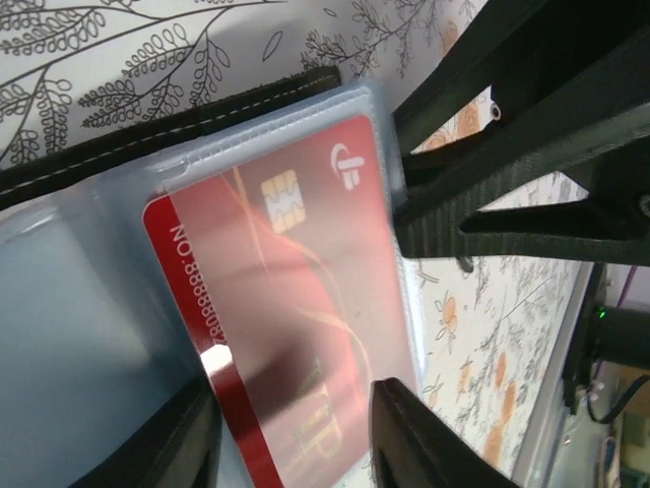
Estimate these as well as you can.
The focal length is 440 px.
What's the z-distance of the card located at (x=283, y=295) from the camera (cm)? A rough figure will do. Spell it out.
Nine centimetres
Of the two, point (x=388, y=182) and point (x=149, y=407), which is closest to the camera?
Point (x=149, y=407)
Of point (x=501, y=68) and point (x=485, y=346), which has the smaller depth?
Point (x=501, y=68)
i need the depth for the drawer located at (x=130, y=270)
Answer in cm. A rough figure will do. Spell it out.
No drawer in this image
